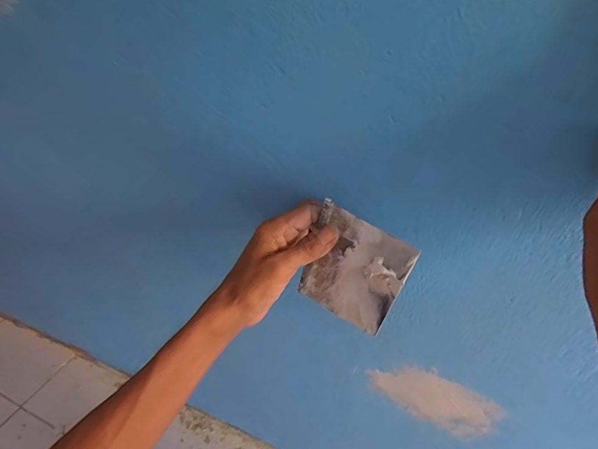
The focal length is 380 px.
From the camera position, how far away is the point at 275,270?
0.32m

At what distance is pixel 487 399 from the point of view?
442mm

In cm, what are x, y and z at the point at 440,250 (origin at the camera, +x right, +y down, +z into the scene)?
(13.0, 2.4, 35.0)

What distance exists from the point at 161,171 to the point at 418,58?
1563 millimetres

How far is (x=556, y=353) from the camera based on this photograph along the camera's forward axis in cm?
35.8

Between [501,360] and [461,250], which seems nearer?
[461,250]

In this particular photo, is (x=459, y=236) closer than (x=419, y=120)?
No

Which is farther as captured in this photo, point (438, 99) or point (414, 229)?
point (414, 229)

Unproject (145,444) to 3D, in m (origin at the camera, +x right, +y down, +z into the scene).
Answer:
(-0.129, 0.185, 0.321)

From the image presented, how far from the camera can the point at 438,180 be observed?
0.31 m

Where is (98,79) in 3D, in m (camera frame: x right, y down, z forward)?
(-0.602, -0.437, 1.145)

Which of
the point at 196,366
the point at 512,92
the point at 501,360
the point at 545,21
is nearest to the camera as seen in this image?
the point at 545,21

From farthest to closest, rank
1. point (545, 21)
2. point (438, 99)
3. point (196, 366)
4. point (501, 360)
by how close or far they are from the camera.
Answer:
1. point (501, 360)
2. point (196, 366)
3. point (438, 99)
4. point (545, 21)

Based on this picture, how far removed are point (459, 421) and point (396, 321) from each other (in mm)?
182

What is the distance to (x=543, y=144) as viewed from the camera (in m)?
0.25

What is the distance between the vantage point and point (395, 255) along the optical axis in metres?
0.32

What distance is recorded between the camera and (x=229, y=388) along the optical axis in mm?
796

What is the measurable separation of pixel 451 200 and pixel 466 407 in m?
0.30

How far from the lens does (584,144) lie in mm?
242

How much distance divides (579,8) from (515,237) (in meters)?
0.16

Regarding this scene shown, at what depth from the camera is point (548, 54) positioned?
22.7 centimetres

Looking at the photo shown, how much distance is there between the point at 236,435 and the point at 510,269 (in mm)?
814

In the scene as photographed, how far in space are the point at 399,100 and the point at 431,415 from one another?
0.43 m
